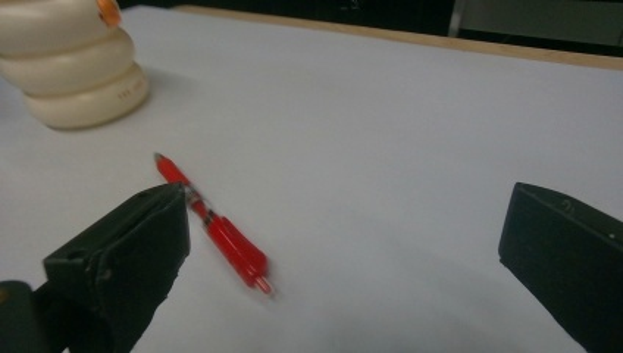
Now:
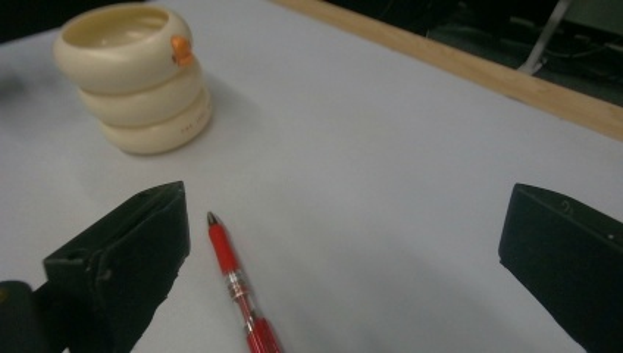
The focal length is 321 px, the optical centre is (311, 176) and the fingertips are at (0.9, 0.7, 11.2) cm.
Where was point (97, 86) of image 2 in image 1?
[15, 45]
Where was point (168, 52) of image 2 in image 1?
[93, 9]
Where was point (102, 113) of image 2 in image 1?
[21, 81]
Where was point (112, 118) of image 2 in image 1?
[32, 85]
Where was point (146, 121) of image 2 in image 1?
[75, 86]
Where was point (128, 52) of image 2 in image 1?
[47, 8]
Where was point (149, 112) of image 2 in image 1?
[77, 75]
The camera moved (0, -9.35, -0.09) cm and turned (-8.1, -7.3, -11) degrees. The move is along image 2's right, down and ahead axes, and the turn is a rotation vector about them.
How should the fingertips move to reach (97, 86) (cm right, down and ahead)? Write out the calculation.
In image 1: (15, 45)
Lens distortion: small
Without the rotation = (15, 45) rotated by (8.1, 7.3, 11) degrees = (96, -46)
Parallax in y = -46 - 86 = -132 px
Pixels from centre = -46 - 176 = -222 px
Depth = (focal length × move down - pixels from centre × move ahead) / parallax = (321 × (-9.35) - (-222) × (-0.09)) / (-132) = (-3001.35 - 19.98) / (-132) = -3021.33 / (-132) = 22.9 cm
Right of the camera ≈ -15.4 cm
Down from the camera ≈ -6.5 cm
Offset = (right, down, depth) - fingertips = (-15.4, -6.5, 22.9) - (0.9, 0.7, 11.2) = (-16.3, -7.2, 11.7) cm
Would closing now pinch that exact spot? no
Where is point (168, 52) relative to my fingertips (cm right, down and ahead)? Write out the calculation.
In image 1: (93, 9)
Lens distortion: small
Without the rotation = (93, 9) rotated by (8.1, 7.3, 11) degrees = (171, -76)
Parallax in y = -76 - 52 = -128 px
Pixels from centre = -76 - 176 = -252 px
Depth = (focal length × move down - pixels from centre × move ahead) / parallax = (321 × (-9.35) - (-252) × (-0.09)) / (-128) = (-3001.35 - 22.68) / (-128) = -3024.03 / (-128) = 23.6 cm
Right of the camera = (x - centre x) × depth / focal length = (168 - 311) × 23.6 / 321 = -10.5 cm
Down from the camera = (y - centre y) × depth / focal length = (52 - 176) × 23.6 / 321 = -9.1 cm
Offset = (right, down, depth) - fingertips = (-10.5, -9.1, 23.6) - (0.9, 0.7, 11.2) = (-11.4, -9.8, 12.4) cm
Would closing now pinch that exact spot? no
